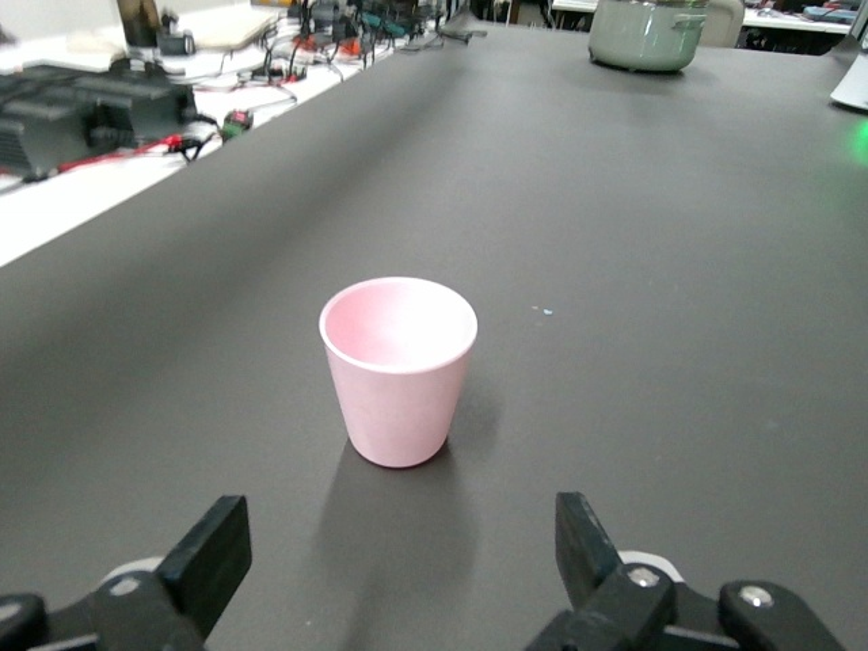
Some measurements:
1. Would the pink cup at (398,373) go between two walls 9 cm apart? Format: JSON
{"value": true}
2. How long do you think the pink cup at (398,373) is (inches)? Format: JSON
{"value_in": 3.9}
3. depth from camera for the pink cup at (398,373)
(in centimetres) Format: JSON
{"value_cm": 23.0}
